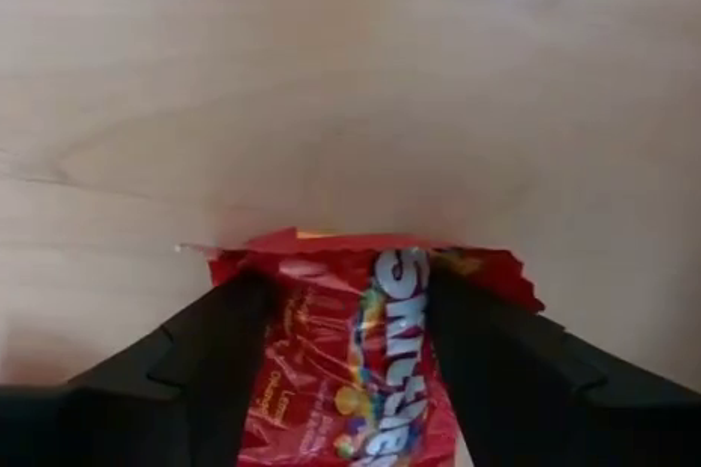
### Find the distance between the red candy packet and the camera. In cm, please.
9.6

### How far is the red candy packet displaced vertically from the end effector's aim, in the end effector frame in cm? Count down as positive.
+1.6

